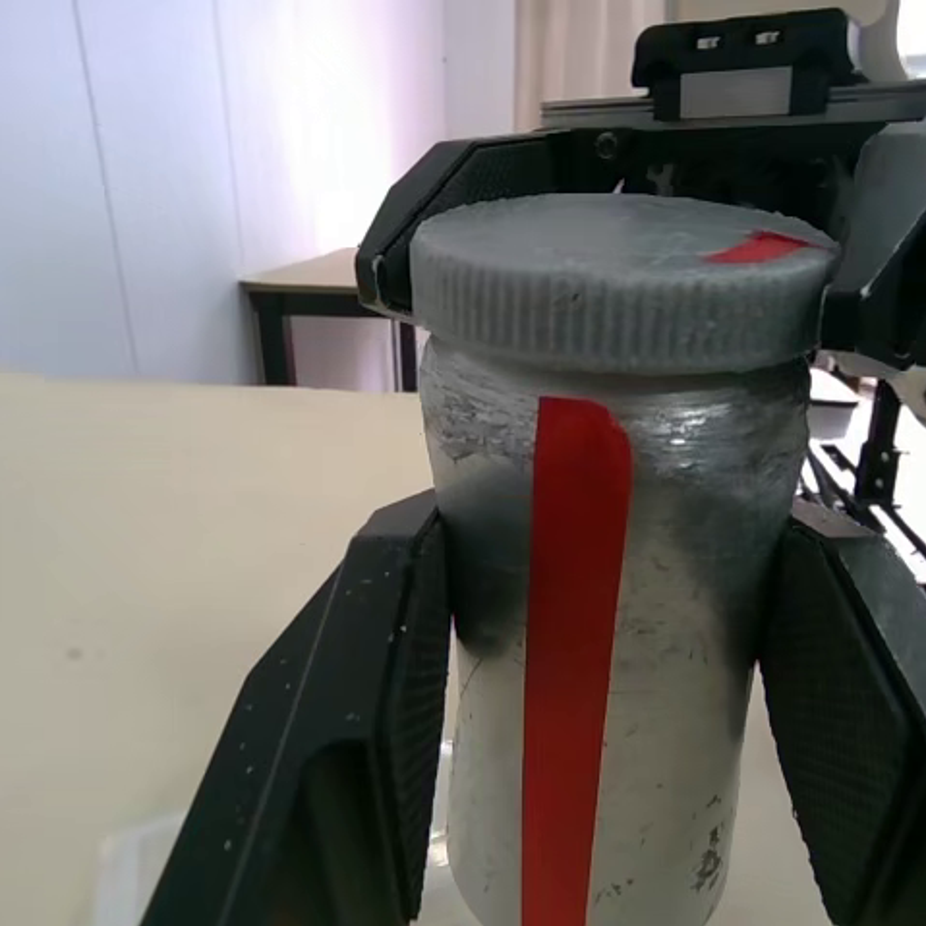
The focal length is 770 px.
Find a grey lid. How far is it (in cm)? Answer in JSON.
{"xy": [577, 281], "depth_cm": 6.5}
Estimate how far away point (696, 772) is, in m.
0.090
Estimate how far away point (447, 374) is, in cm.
7.8
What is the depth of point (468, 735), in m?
0.095
